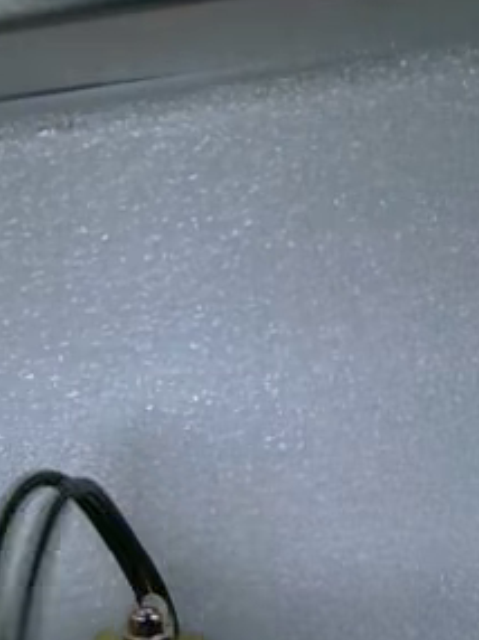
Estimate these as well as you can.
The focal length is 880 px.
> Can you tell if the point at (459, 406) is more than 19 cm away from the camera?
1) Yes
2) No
2) No
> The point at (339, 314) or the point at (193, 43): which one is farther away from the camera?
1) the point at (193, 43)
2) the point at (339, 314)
2) the point at (339, 314)
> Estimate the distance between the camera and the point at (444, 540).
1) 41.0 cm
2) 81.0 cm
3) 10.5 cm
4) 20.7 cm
3) 10.5 cm
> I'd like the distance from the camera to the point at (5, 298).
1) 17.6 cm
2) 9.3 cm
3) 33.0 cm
2) 9.3 cm
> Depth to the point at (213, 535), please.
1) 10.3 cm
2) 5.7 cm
1) 10.3 cm
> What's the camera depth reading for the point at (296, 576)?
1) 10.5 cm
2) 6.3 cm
1) 10.5 cm
